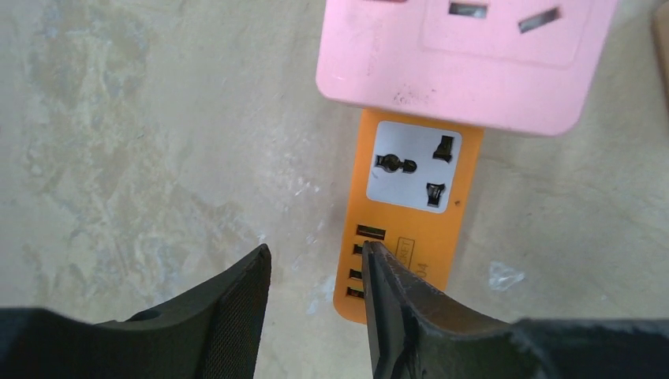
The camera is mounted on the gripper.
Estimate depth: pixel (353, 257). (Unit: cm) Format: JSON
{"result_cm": 15.0}
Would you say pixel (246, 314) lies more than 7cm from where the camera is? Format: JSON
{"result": true}
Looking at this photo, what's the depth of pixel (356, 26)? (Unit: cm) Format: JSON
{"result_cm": 7.7}
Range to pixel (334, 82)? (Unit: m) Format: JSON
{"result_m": 0.081}
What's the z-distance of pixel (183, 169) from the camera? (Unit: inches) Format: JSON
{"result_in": 8.0}
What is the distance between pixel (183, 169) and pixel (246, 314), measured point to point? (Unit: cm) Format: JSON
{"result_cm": 13.0}
